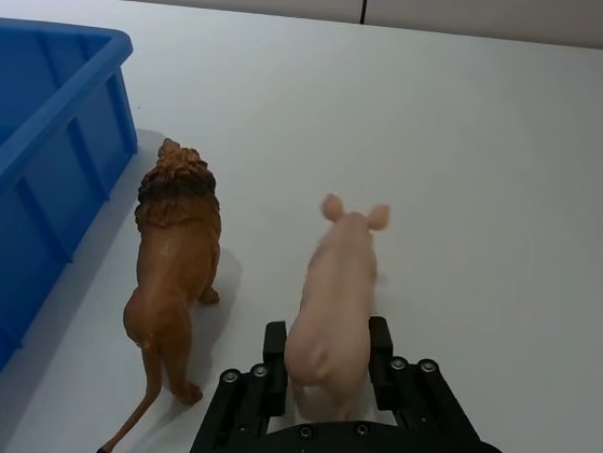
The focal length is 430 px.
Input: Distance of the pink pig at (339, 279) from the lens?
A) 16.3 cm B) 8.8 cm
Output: A) 16.3 cm
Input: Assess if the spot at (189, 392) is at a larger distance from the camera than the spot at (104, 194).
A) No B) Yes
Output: A) No
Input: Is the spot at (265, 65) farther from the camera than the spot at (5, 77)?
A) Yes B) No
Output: A) Yes
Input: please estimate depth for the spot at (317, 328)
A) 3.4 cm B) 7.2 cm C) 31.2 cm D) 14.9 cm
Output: D) 14.9 cm
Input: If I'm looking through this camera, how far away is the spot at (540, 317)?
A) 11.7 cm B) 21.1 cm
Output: B) 21.1 cm
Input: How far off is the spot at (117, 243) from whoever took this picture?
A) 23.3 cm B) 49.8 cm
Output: A) 23.3 cm
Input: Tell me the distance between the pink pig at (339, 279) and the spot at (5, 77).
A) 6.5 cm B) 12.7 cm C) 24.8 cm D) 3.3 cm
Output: C) 24.8 cm
